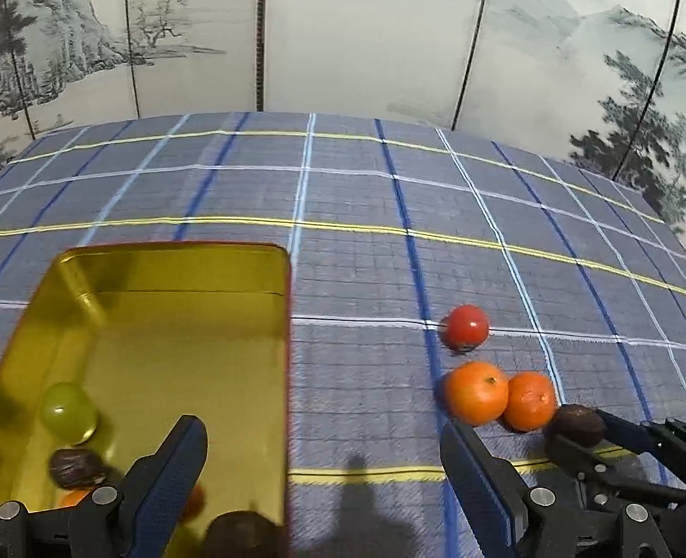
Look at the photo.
Which is closer to where the photo was taken from, point x=580, y=479 or point x=149, y=139? Tell me briefly.
Comparing how far point x=580, y=479 and point x=149, y=139 are from the camera, the nearer is point x=580, y=479.

Who's farther from the camera here, point x=465, y=79 or point x=517, y=204? Tell me briefly.
Measured from the camera, the farther of point x=465, y=79 and point x=517, y=204 is point x=465, y=79.

Of point x=279, y=51 and point x=602, y=474, which lies nearer to the camera? Tell me briefly.
Depth-wise, of point x=279, y=51 and point x=602, y=474, the nearer is point x=602, y=474.

